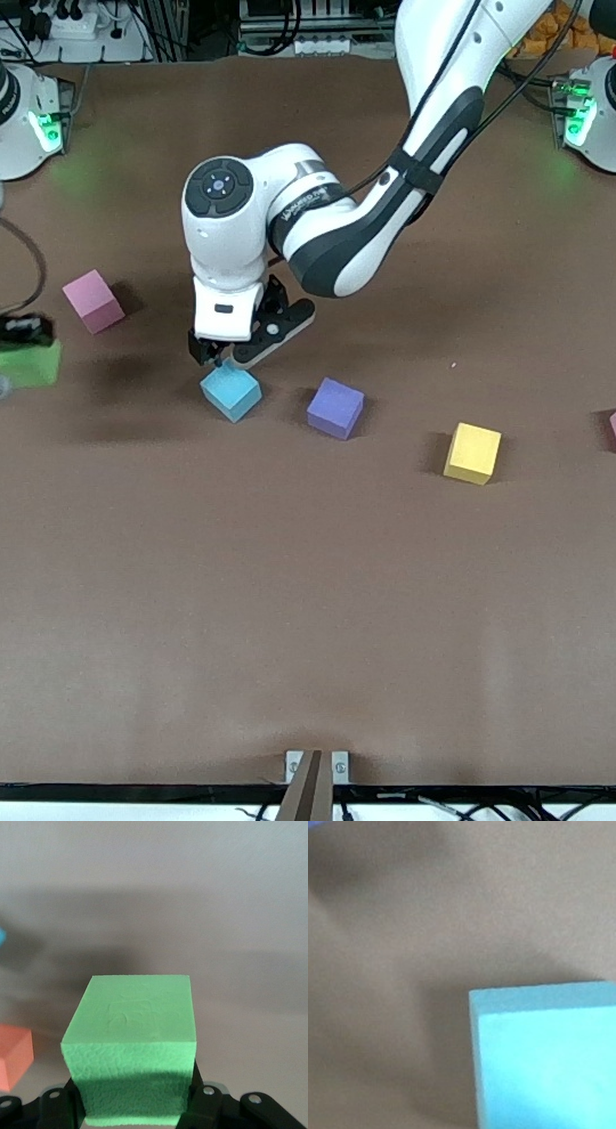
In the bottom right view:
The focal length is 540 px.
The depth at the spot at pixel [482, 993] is 21.1 centimeters.
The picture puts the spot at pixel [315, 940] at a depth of 21.7 centimeters.
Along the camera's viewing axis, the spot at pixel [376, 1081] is 22.4 centimeters out.
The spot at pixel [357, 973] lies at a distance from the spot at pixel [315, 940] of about 2.1 centimeters.
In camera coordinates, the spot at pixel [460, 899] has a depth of 21.8 centimeters.
